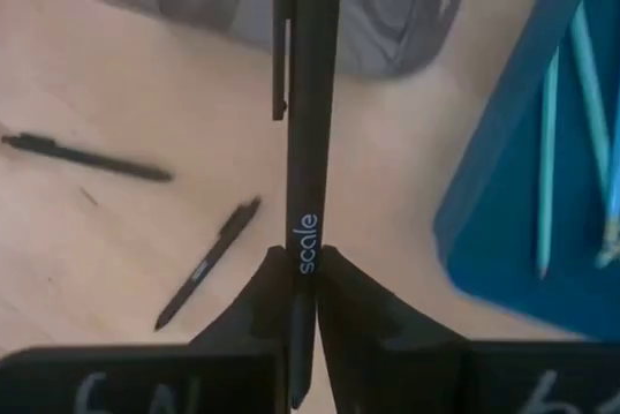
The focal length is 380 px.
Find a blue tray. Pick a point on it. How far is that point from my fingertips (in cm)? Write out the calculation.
Where the fingertips would meet: at (303, 269), depth ≈ 10.9 cm
Blue tray: at (583, 299), depth ≈ 25.6 cm
Ahead = object depth - fingertip depth = 25.6 - 10.9 = 14.7 cm
Right of the fingertips ≈ 20.8 cm
Down from the fingertips ≈ 4.7 cm
Total distance = sqrt(ahead^2 + right^2 + down^2) = sqrt(14.7^2 + 20.8^2 + 4.7^2) = 25.9 cm
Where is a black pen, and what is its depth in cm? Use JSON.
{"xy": [242, 215], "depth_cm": 28.6}
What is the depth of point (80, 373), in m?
0.035
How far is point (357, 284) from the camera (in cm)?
7.8
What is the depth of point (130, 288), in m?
0.321
